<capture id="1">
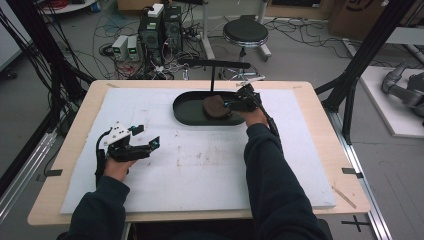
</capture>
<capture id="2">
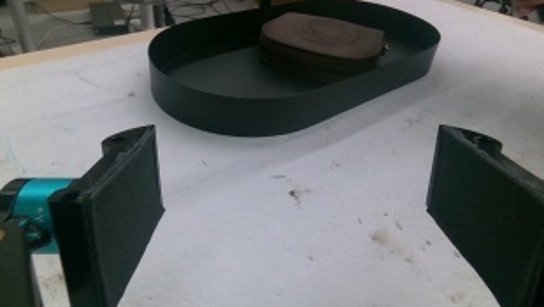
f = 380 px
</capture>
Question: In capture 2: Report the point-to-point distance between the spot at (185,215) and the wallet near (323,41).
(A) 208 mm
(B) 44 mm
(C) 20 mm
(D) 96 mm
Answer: (A)

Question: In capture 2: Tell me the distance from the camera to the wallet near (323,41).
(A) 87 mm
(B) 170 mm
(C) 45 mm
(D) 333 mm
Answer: (D)

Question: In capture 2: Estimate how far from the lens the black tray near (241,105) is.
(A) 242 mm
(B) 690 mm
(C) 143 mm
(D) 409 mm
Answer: (A)

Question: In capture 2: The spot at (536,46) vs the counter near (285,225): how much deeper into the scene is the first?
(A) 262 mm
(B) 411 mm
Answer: (A)

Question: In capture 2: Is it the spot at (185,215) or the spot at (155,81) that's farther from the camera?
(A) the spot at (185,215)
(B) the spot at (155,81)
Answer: (B)

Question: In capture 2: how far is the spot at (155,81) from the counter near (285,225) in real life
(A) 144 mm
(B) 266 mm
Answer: (A)

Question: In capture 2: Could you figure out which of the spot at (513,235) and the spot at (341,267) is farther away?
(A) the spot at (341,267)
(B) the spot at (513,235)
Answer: (A)

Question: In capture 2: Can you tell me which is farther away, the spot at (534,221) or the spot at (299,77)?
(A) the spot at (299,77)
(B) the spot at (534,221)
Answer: (A)

